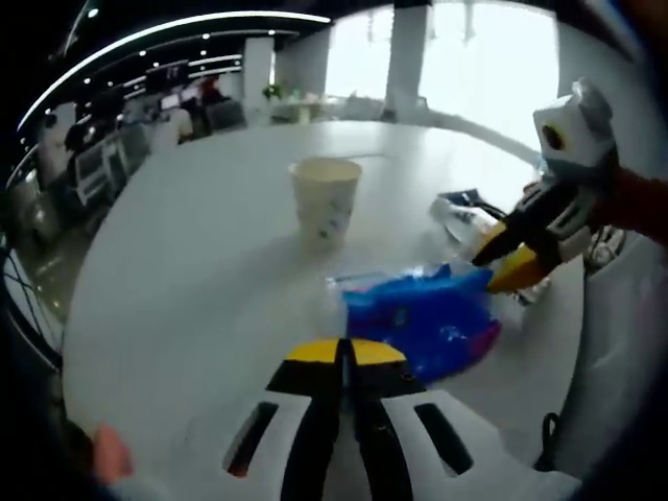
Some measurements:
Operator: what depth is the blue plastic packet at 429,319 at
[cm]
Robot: It's about 12.9cm away.
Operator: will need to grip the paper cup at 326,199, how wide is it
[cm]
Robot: Around 5.5cm, I'd say.
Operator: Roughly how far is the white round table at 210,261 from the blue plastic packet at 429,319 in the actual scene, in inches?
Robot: That's roughly 8.3in.
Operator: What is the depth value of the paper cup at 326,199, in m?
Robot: About 0.194m from the camera.
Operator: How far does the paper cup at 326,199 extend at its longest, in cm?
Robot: Around 10.2cm long.
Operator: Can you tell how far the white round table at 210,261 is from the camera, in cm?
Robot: The camera is 20.2cm from the white round table at 210,261.
